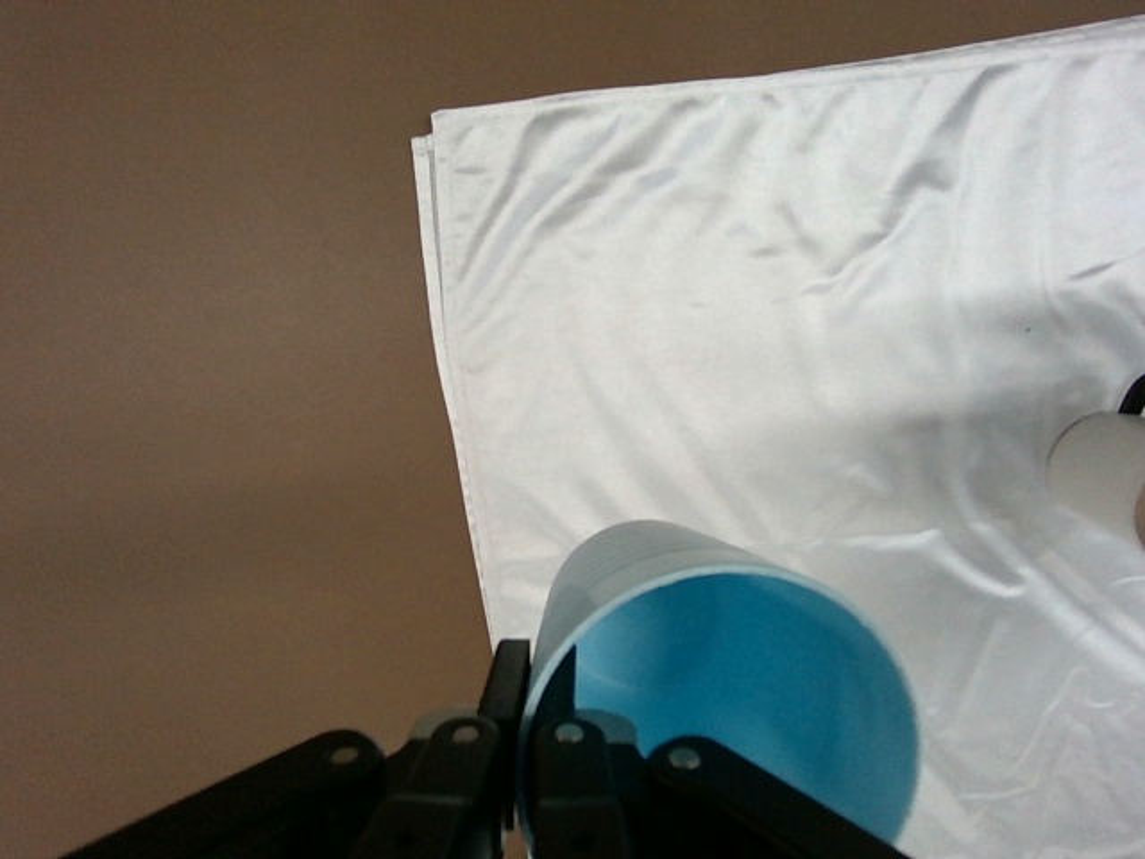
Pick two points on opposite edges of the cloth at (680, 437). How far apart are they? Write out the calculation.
True span ~ 46.6 cm
Endpoints: (455, 437), (1056, 437)
Span in pixels = 1056 - 455 = 601 px
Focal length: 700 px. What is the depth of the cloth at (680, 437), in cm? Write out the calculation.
Depth = focal length * true span / span in pixels = 700 * 46.6 / 601 = 54.3 cm
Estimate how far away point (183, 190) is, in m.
0.504
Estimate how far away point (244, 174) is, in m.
0.502
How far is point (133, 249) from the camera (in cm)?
51.2
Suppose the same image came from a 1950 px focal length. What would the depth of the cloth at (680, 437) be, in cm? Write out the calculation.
Depth = focal length * true span / span in pixels = 1950 * 46.6 / 601 = 151.2 cm
